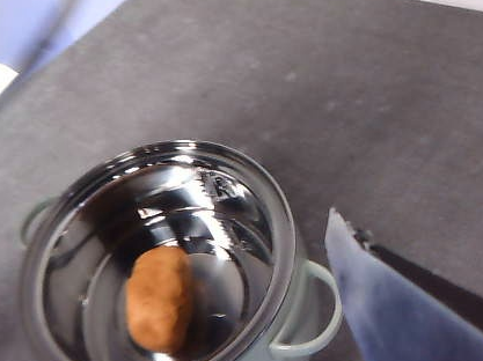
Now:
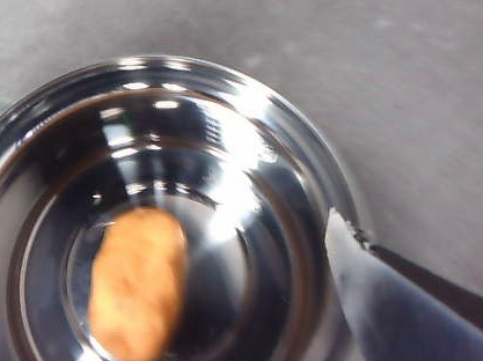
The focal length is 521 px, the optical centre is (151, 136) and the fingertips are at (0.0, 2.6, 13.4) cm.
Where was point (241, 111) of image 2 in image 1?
[190, 164]
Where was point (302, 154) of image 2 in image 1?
[241, 176]
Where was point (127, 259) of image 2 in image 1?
[147, 274]
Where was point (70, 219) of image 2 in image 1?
[121, 269]
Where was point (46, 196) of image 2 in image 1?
[102, 256]
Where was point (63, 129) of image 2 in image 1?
[103, 209]
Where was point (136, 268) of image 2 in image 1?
[153, 278]
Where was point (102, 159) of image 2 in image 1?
[139, 229]
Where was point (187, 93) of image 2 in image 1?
[161, 165]
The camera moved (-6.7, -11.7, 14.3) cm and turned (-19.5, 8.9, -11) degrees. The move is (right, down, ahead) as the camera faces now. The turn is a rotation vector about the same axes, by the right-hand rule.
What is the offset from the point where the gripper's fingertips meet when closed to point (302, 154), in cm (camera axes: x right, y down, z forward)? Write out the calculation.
Match in image 1: (241, 176)
Lens distortion: small
Without the rotation = (241, 176) rotated by (19.5, -8.9, 11) degrees = (168, 6)
Parallax in y = 6 − 154 = -148 px
Pixels from centre = 6 − 136 = -130 px
Depth = (focal length × move down − pixels from centre × move ahead) ÷ parallax = (521 × (-11.7) − (-130) × 14.3) ÷ (-148) = (-6095.7 − (-1859)) ÷ (-148) = -4236.7 ÷ (-148) = 28.6 cm
Right of the camera = (x − centre x) × depth ÷ focal length = (302 − 151) × 28.6 ÷ 521 = 8.3 cm
Down from the camera = (y − centre y) × depth ÷ focal length = (154 − 136) × 28.6 ÷ 521 = 1.0 cm
Offset = (right, down, depth) − fingertips = (8.3, 1.0, 28.6) − (0.0, 2.6, 13.4) = (8.3, -1.6, 15.2) cm
Between the fingers? no
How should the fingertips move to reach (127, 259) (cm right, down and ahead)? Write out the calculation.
Match in image 1: (147, 274)
Lens distortion: small
Without the rotation = (147, 274) rotated by (19.5, -8.9, 11) degrees = (57, 84)
Parallax in y = 84 − 259 = -175 px
Pixels from centre = 84 − 136 = -52 px
Depth = (focal length × move down − pixels from centre × move ahead) ÷ parallax = (521 × (-11.7) − (-52) × 14.3) ÷ (-175) = (-6095.7 − (-743.6)) ÷ (-175) = -5352.1 ÷ (-175) = 30.6 cm
Right of the camera = (x − centre x) × depth ÷ focal length = (127 − 151) × 30.6 ÷ 521 = -1.4 cm
Down from the camera = (y − centre y) × depth ÷ focal length = (259 − 136) × 30.6 ÷ 521 = 7.2 cm
Offset = (right, down, depth) − fingertips = (-1.4, 7.2, 30.6) − (0.0, 2.6, 13.4) = (-1.4, 4.6, 17.2) cm
Between the fingers? no
